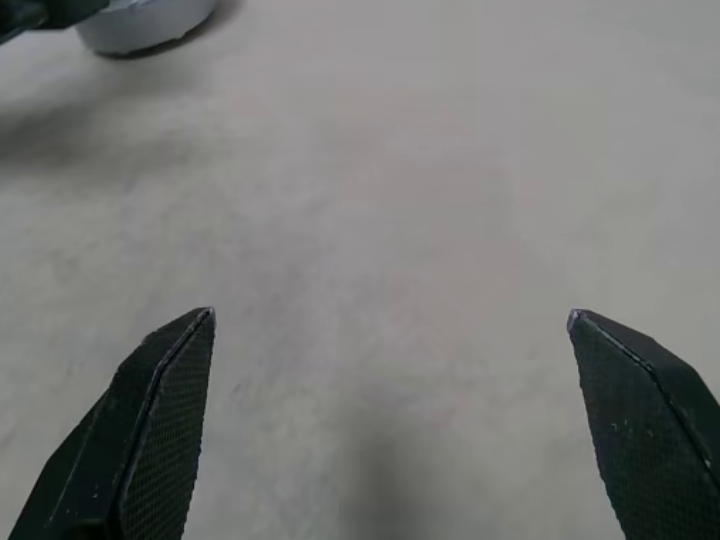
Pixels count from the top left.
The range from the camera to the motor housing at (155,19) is 0.308 meters.
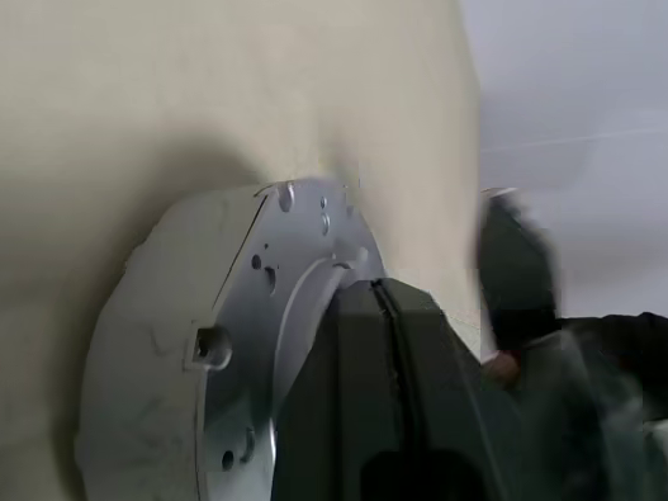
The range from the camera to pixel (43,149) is 0.078 meters.
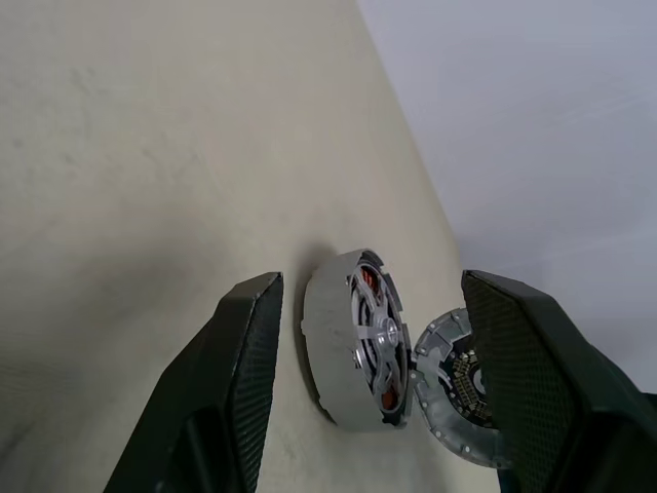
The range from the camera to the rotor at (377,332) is 0.203 meters.
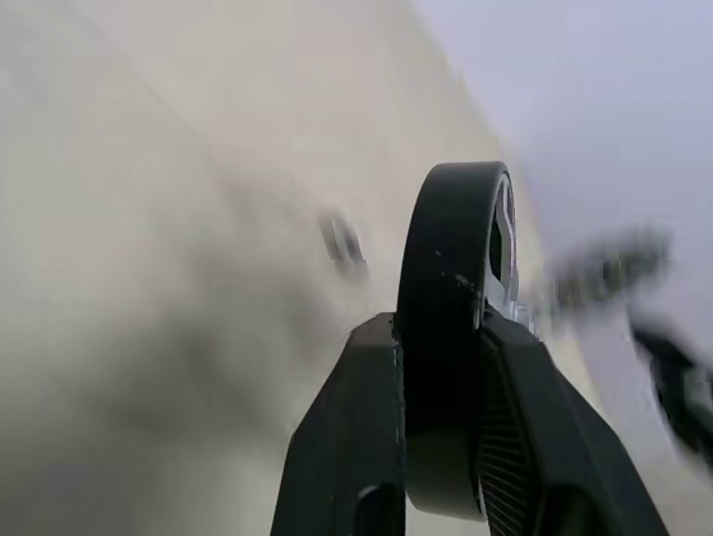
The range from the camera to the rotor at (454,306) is 0.081 meters.
